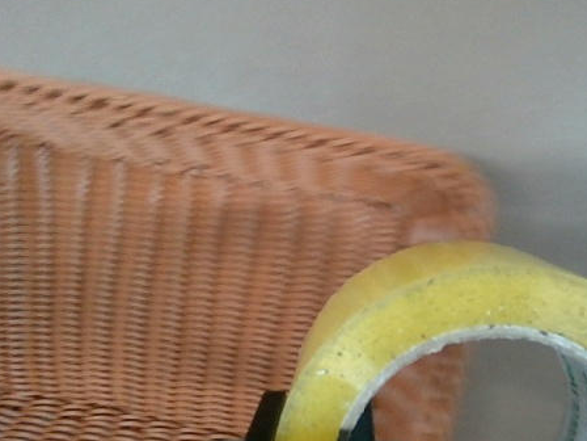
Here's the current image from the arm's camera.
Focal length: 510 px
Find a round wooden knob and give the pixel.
I don't see the round wooden knob anywhere in the frame.
Can you see the tape?
Yes.
I want to know how far pixel (x=112, y=247) is from the camera. Roughly is fine.
Maybe 336 mm.
Say the depth of pixel (x=96, y=323). Roughly is fine.
Roughly 346 mm from the viewpoint.
Between pixel (x=536, y=138) and the basket at (x=186, y=269), how far is it? Roughly is fine.
roughly 229 mm
